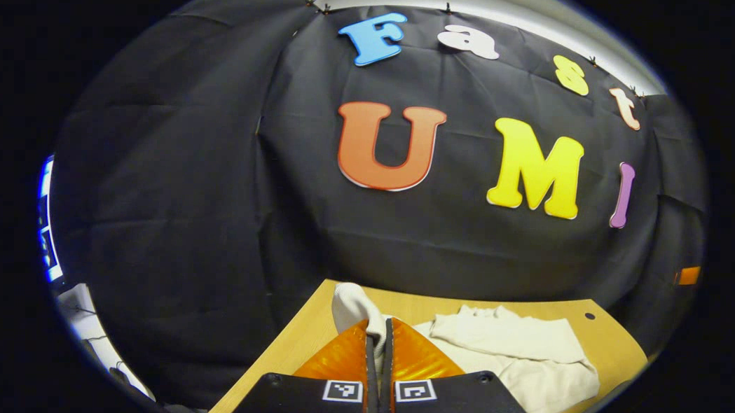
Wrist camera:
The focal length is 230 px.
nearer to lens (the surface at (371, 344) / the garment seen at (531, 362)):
the surface at (371, 344)
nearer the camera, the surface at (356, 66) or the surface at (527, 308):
the surface at (527, 308)
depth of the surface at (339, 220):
25.4 inches
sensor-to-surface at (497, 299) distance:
23.6 inches
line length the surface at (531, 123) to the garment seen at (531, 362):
30.9 inches
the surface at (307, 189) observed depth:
25.3 inches
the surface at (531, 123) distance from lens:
21.4 inches
